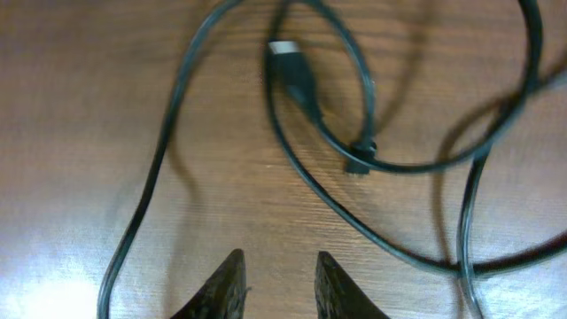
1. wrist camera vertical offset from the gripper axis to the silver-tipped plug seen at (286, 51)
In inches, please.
2.3 inches up
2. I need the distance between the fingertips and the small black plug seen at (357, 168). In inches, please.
approximately 3.9 inches
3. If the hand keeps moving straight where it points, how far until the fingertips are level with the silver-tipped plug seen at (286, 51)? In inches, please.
approximately 4.5 inches
